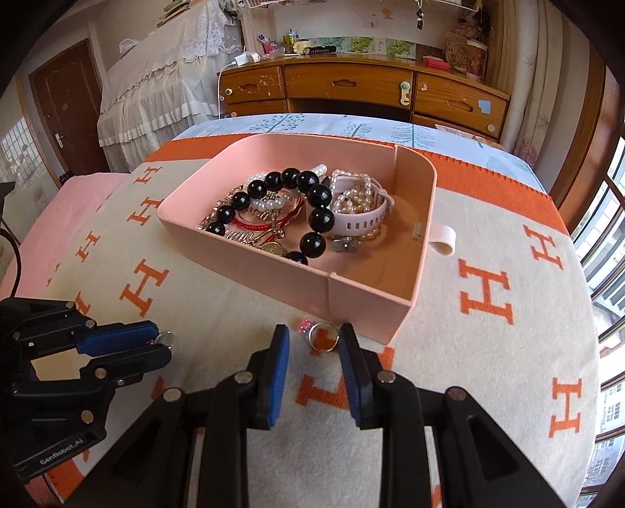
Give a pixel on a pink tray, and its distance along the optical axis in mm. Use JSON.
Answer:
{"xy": [363, 289], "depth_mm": 89}

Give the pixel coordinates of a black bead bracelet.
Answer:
(322,220)

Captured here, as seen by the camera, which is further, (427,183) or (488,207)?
(488,207)

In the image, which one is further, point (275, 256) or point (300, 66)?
point (300, 66)

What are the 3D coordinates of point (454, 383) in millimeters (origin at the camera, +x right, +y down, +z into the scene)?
(78, 63, 104)

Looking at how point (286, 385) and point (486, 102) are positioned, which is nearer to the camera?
point (286, 385)

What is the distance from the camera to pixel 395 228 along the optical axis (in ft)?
0.553

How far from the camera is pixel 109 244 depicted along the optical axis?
0.664 feet

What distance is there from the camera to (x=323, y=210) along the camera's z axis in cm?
13.5

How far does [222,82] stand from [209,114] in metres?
0.208

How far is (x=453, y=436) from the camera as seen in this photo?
0.156 feet

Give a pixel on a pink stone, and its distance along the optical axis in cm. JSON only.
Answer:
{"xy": [323, 337], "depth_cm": 12.9}

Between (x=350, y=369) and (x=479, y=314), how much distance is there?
101 millimetres

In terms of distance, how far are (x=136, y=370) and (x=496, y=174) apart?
387 mm

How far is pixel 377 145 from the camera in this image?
16.1 centimetres

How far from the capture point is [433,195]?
11.8cm

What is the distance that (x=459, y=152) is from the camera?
24.7 cm

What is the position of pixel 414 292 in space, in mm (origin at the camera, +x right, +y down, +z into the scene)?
(39, 9, 86)

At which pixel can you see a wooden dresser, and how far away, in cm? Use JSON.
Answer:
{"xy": [352, 90], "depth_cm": 67.3}

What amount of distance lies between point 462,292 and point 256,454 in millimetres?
157

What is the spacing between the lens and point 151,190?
0.835 ft
